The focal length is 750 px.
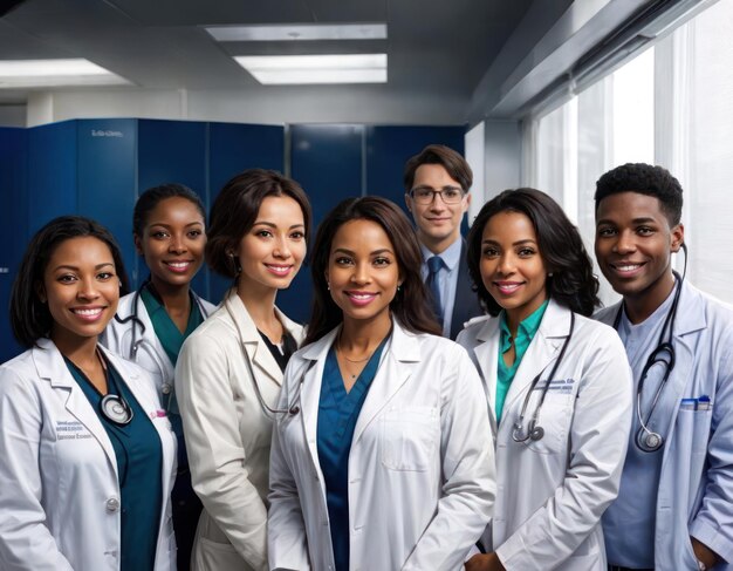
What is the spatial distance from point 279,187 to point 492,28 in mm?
3714

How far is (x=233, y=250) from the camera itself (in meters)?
2.14

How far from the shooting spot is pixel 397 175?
23.7ft

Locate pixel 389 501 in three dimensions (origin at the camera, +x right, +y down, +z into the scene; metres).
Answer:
(0.05, 0.50, 1.74)

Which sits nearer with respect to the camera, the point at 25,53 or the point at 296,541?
the point at 296,541

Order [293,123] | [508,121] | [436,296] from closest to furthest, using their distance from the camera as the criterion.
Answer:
[436,296], [508,121], [293,123]

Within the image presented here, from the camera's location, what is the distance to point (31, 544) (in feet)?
5.79

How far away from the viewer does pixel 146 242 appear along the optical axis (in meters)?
2.68

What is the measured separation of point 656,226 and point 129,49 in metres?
5.37

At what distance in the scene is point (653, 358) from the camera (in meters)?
1.99

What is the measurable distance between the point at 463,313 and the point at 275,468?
44.1 inches

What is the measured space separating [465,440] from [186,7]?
170 inches

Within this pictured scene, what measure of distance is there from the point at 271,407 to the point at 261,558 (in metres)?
0.39

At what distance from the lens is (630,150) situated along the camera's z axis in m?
3.76

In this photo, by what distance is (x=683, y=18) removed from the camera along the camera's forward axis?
117 inches

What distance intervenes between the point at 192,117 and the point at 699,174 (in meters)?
6.37

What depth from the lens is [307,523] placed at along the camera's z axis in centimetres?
183

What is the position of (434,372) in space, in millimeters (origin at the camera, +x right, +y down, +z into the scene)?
(167, 212, 1820)

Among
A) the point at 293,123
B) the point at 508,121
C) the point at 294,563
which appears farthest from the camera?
the point at 293,123

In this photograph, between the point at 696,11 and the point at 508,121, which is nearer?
the point at 696,11

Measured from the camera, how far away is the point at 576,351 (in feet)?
6.28

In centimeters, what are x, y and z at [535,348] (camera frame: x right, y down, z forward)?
(45, 17, 197)
